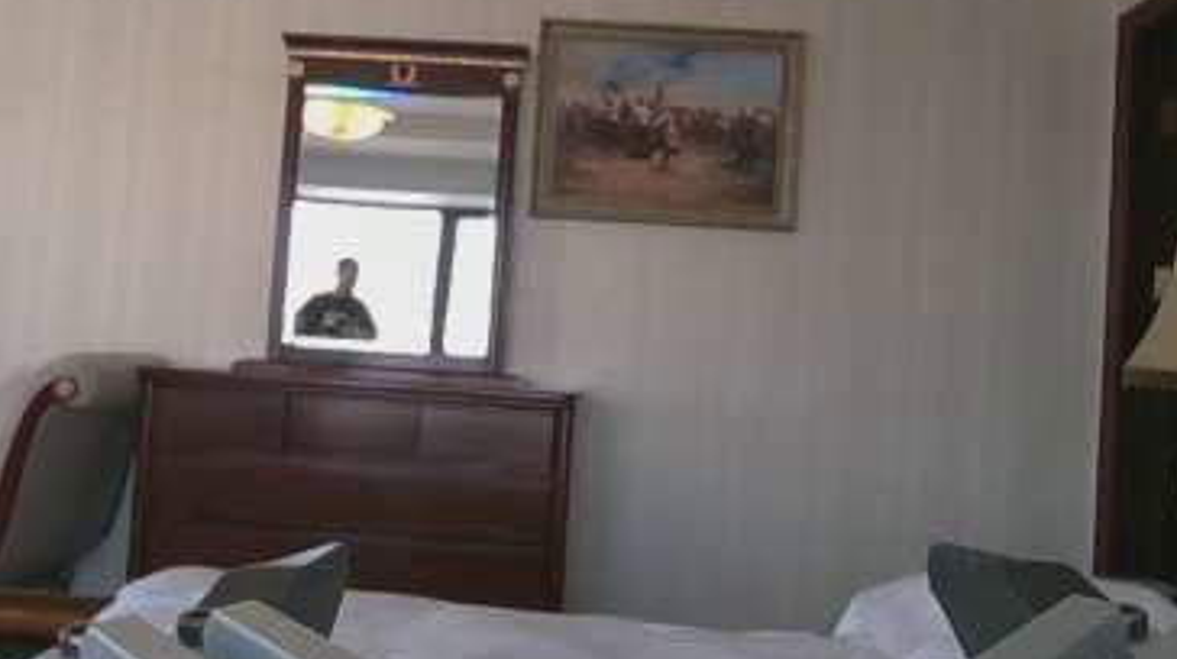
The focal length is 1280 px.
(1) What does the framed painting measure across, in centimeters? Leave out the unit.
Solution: 78
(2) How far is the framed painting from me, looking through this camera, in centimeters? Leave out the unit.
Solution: 387
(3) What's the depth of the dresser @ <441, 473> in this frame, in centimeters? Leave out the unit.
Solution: 336
